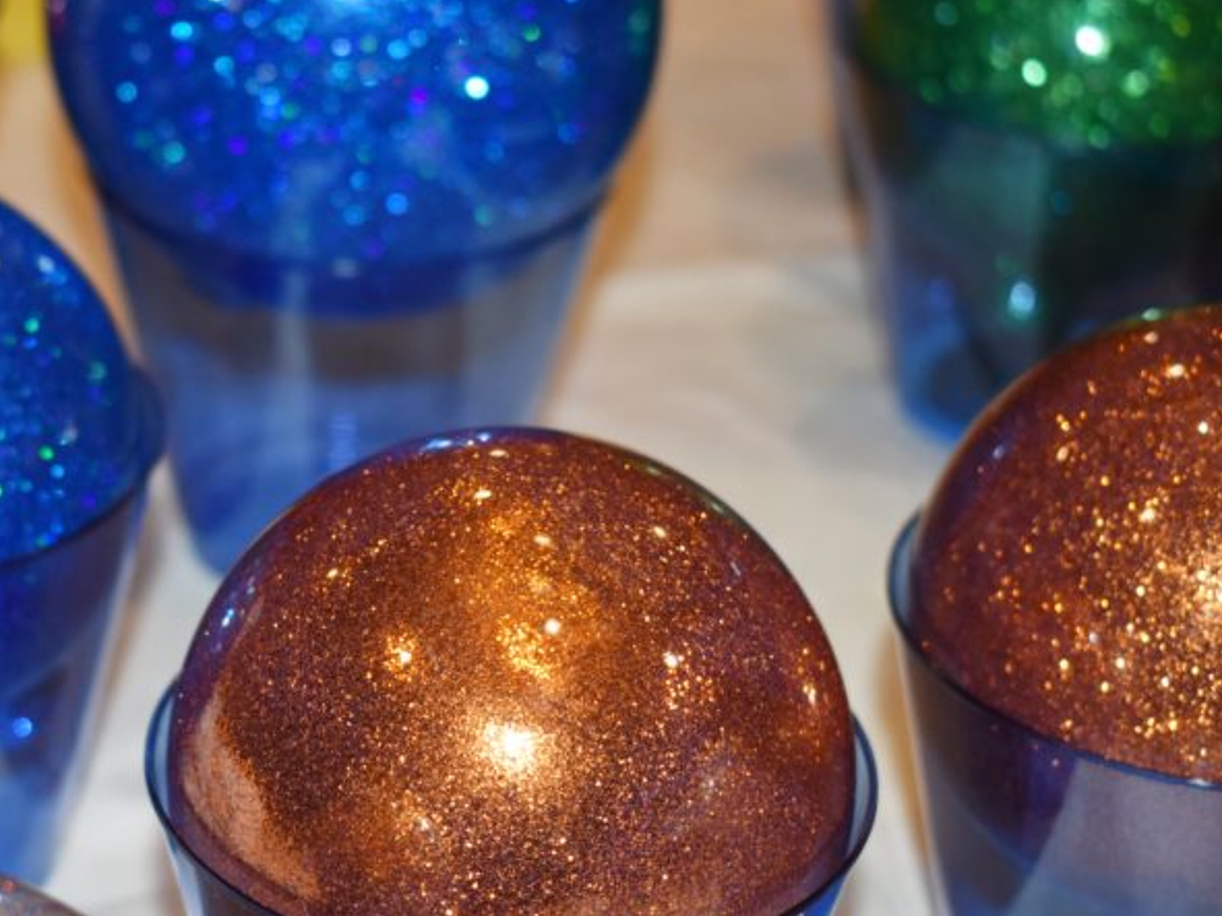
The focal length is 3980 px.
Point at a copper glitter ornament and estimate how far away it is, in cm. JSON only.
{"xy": [513, 716], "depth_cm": 43.4}
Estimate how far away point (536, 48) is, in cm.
56.4
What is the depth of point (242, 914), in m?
0.449
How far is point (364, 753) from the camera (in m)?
0.437
